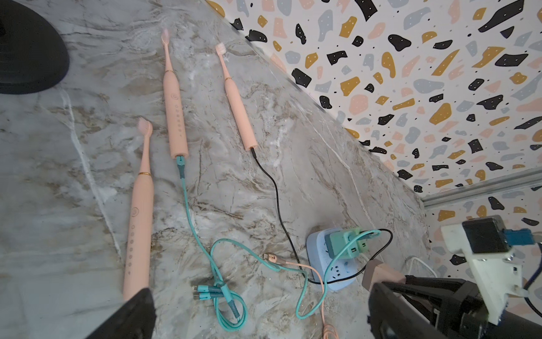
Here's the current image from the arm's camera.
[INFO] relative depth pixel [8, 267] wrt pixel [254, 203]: -7.3 in
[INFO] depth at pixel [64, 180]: 8.8 in
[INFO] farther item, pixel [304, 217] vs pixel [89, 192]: pixel [304, 217]
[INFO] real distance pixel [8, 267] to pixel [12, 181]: 3.1 in
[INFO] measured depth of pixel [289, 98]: 21.0 in
